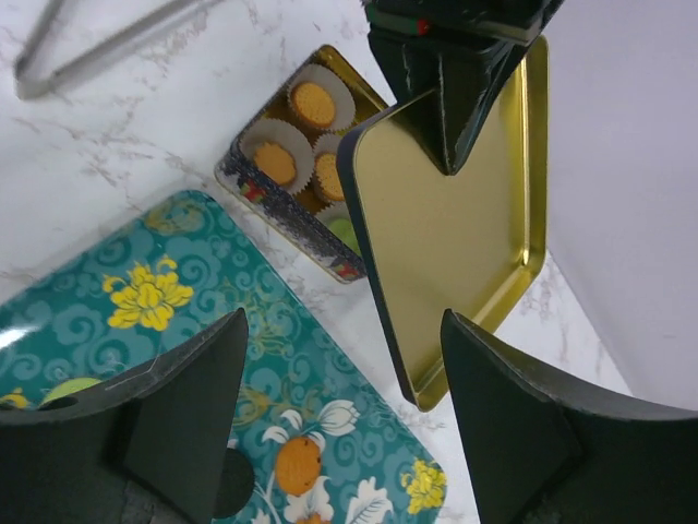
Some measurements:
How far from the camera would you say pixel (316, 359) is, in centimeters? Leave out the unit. 38.4
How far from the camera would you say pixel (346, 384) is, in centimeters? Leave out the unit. 39.5
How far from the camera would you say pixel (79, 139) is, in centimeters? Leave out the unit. 31.7
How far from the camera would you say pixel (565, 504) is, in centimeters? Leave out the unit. 6.8
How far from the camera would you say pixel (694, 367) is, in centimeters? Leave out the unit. 64.0
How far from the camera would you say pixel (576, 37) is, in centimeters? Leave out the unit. 49.7
